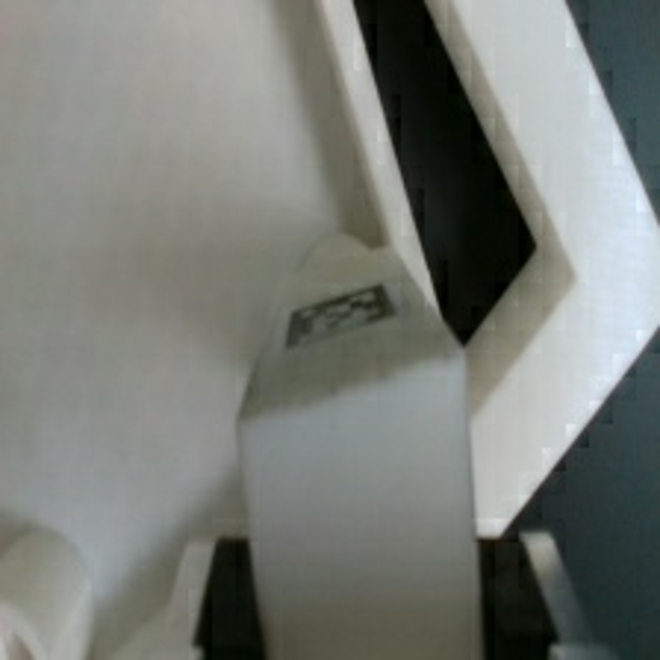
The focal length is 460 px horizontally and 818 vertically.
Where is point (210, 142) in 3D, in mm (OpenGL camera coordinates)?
(-38, 32, -144)

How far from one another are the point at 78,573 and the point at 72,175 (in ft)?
0.232

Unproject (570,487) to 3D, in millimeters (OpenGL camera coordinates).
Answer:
(78, -30, -155)

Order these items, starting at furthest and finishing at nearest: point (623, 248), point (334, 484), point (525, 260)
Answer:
point (525, 260) > point (623, 248) > point (334, 484)

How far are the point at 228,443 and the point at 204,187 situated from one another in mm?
47

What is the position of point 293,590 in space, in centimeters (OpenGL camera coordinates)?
(-0.6, -2.1, -6.6)

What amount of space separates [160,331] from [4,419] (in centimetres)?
5.9

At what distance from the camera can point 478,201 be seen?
0.465 feet

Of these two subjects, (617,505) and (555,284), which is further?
(617,505)

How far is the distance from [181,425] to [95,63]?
6.9cm

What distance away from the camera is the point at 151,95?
143 millimetres

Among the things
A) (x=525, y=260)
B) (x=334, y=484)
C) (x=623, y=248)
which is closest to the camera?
(x=334, y=484)

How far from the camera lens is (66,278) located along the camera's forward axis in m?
0.152

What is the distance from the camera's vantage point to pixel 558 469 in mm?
154

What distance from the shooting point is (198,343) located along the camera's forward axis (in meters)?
0.153

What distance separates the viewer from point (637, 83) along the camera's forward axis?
0.454 feet

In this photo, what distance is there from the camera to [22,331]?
0.155 meters

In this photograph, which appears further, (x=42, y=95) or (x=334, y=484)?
(x=42, y=95)

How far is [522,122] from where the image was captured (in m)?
0.115

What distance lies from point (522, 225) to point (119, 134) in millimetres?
125

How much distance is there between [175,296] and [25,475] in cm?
6.7

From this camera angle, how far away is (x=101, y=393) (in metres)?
0.157
